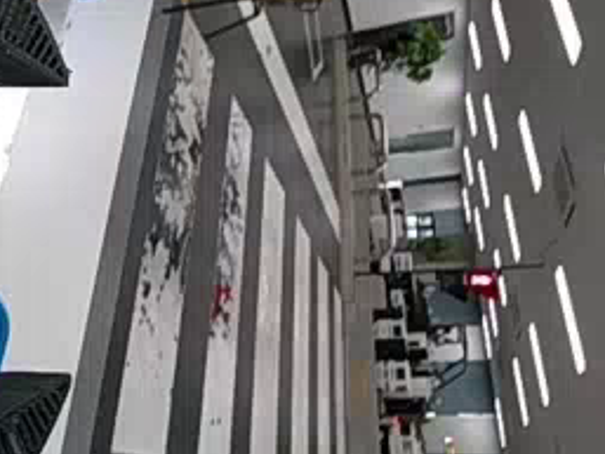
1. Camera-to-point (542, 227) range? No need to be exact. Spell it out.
Seven hundred one centimetres.
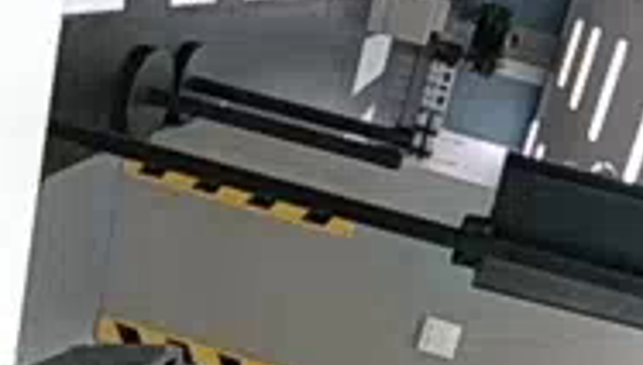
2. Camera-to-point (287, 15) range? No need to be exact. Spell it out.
Three hundred ninety-five centimetres.
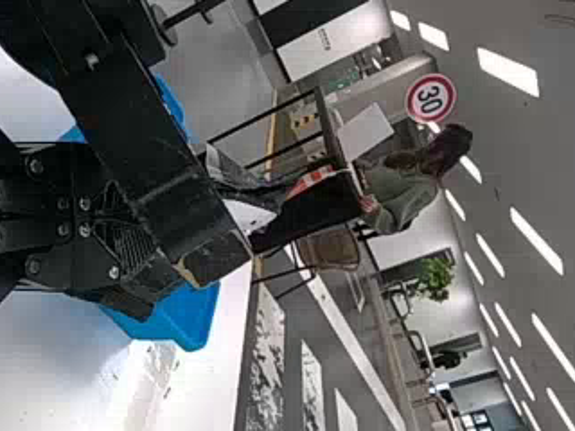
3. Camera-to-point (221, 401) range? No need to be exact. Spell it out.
Fifty-two centimetres.
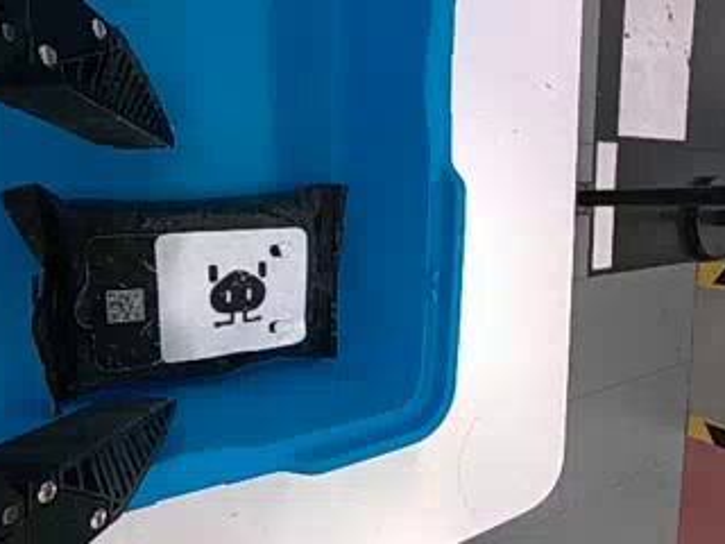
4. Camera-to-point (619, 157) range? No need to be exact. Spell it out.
One hundred sixty-three centimetres.
